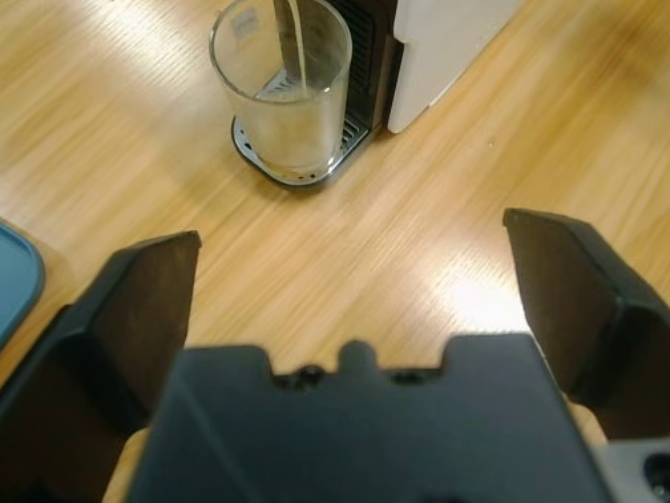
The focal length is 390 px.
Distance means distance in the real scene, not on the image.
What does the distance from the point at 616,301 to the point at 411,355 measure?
20.6 centimetres

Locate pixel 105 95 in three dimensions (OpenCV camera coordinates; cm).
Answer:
(-18.3, -12.5, 32.3)

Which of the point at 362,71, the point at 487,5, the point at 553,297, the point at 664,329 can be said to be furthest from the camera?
the point at 487,5

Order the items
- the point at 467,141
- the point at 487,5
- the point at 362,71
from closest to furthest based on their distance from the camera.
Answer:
1. the point at 362,71
2. the point at 487,5
3. the point at 467,141

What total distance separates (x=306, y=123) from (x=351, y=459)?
200 mm

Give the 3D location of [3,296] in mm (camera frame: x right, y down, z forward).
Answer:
(-227, 31, 273)

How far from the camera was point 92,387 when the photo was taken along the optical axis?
3.05 inches

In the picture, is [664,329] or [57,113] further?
[57,113]

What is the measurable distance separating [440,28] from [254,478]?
0.253 metres

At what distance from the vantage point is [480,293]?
0.281m

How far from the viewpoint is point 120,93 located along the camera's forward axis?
32.3cm

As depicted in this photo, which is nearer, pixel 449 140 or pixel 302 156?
pixel 302 156

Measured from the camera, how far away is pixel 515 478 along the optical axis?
0.135ft

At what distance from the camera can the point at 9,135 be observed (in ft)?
1.021

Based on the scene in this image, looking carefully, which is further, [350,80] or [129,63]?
[129,63]

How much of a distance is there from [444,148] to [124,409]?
29.0 cm

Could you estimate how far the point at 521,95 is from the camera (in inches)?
13.00

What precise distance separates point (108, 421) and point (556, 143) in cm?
34.9

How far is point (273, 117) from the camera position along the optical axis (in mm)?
210

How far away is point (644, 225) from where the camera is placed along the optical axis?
0.298m

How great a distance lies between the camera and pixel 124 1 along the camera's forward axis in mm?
350

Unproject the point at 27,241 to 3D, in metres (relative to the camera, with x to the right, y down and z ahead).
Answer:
(-0.213, -0.007, 0.278)

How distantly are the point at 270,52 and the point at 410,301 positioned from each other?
190 mm
